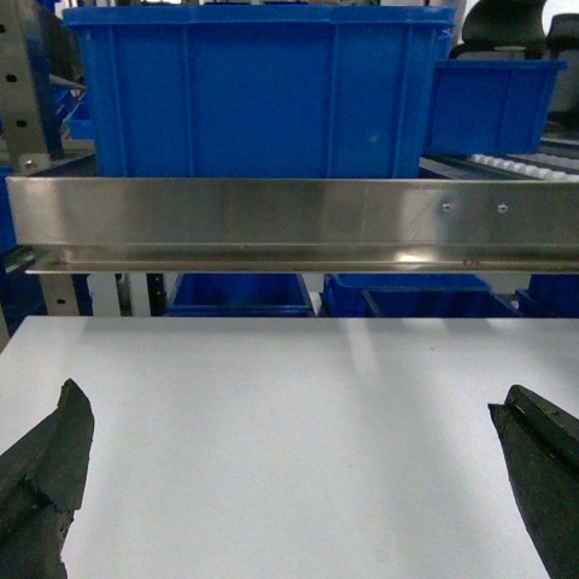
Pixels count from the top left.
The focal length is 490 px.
Would lining up on the large blue crate at 204,91 mean heading right? Answer: no
Vertically, in the gripper's view, how far is the large blue crate at 204,91 from the jaws' center line? Answer: up: 0.005m
how far till the fingertips are even with the large blue crate at 204,91 Answer: 0.424m
